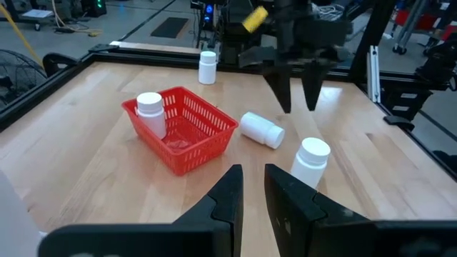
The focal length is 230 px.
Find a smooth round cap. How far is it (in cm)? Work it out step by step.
Position in the image: (148, 99)
Endpoints: (137, 103), (162, 101)
Span in the image = sqrt((162 - 137)^2 + (103 - 101)^2) = 25 px
Actual span ≈ 3.7 cm
Distance from the camera = focal length * actual span / span in the image = 230 * 3.7 / 25 = 34.0 cm
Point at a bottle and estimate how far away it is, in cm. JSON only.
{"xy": [311, 156], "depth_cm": 28.2}
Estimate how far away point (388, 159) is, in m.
0.395
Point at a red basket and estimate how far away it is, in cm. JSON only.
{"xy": [201, 127], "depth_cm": 40.2}
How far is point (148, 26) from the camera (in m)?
3.633
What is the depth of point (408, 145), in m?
0.434
